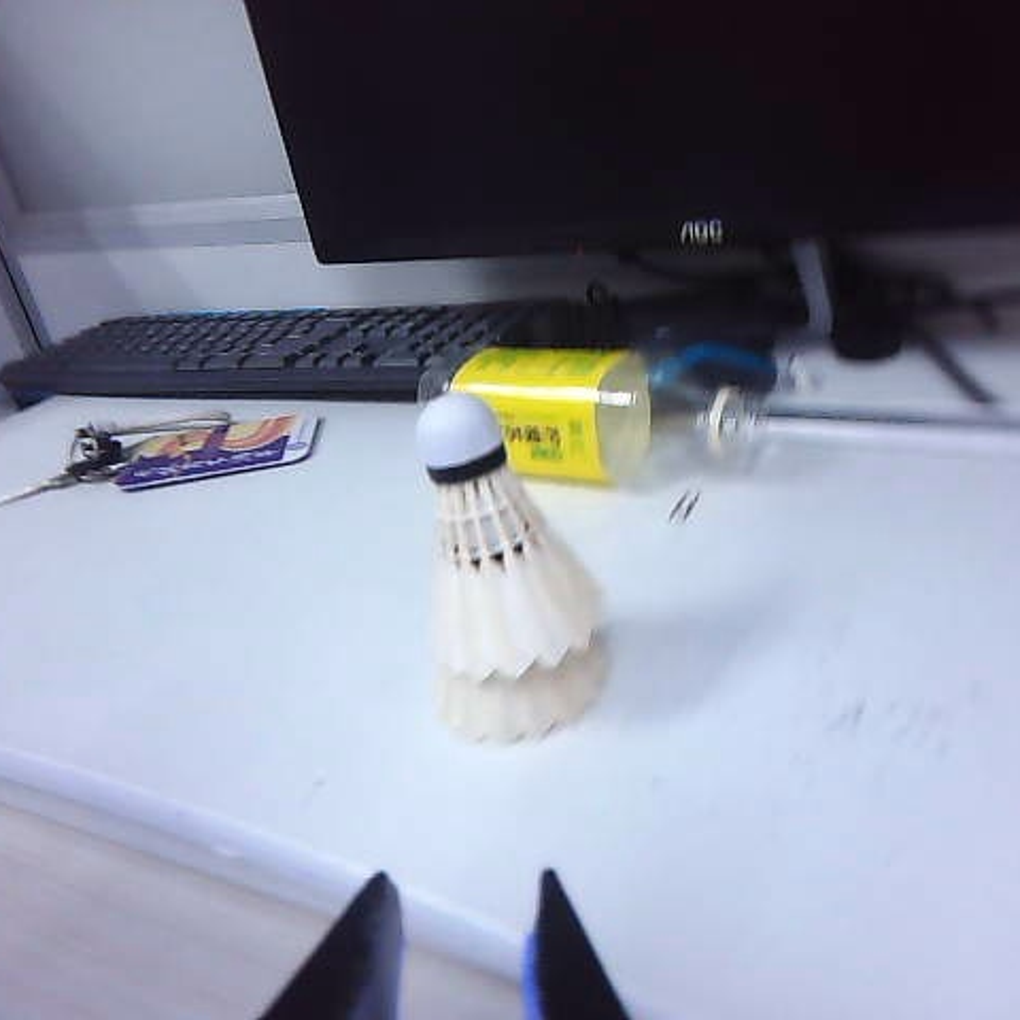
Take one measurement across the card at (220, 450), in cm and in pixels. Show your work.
Real size ≈ 11.4 cm
Endpoints: (125, 466), (316, 434)
Size in pixels = sqrt((316 - 125)^2 + (466 - 434)^2) = 194 px
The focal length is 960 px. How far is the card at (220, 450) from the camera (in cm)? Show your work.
Distance from the camera = focal length * real size / size in pixels = 960 * 11.4 / 194 = 56.4 cm
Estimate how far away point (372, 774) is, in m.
0.322
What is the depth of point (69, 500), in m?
0.564
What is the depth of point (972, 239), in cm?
55.3
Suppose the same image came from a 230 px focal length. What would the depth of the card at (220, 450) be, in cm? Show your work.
Distance from the camera = focal length * real size / size in pixels = 230 * 11.4 / 194 = 13.5 cm
